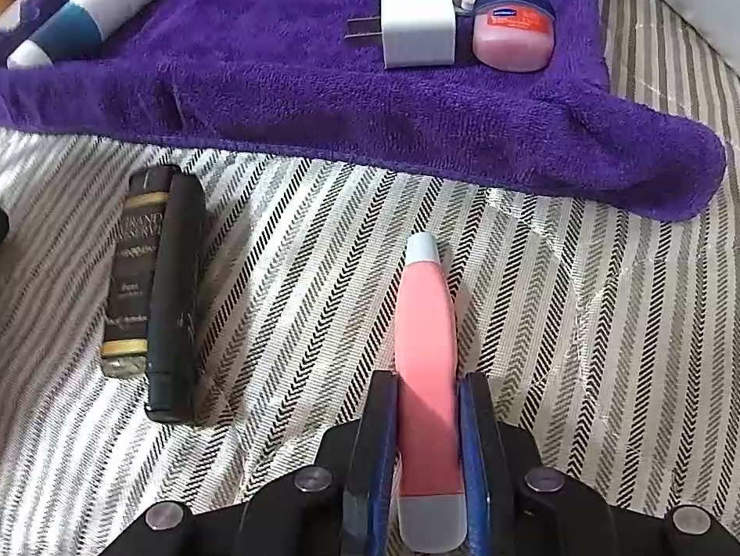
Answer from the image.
**Question:** Quick one: the pink jar at column 513, row 34 or the pink tube at column 429, row 359, which is farther out from the camera?
**Answer:** pink jar

**Question:** i wonder if the pink tube at column 429, row 359 is wider than 3.2 cm
Return a boolean.
**Answer:** false

**Question:** depth from camera for the white charger at column 419, row 30
In centimeters, please. Roughly is fine. Just the number.
**Answer:** 17

